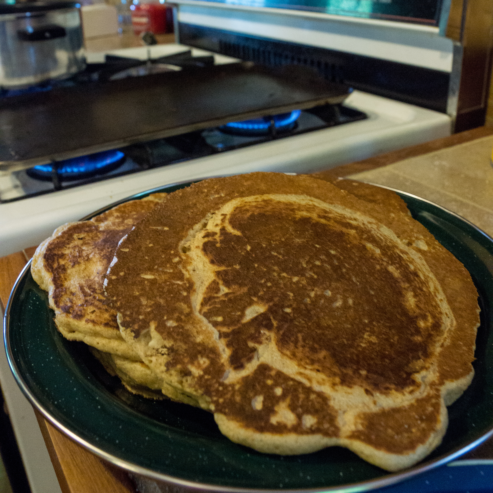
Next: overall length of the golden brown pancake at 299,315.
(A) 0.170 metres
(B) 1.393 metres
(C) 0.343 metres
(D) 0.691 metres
(A)
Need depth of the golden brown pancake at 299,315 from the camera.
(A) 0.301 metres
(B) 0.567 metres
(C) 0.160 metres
(A)
